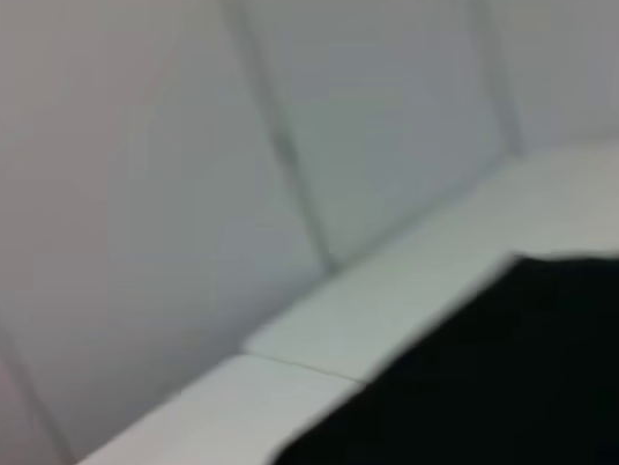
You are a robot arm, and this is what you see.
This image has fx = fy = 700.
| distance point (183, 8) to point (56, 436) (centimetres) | 55 |
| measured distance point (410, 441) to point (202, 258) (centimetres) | 43 |
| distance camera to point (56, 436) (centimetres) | 89 |
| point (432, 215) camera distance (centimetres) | 102 |
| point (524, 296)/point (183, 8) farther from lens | point (183, 8) |
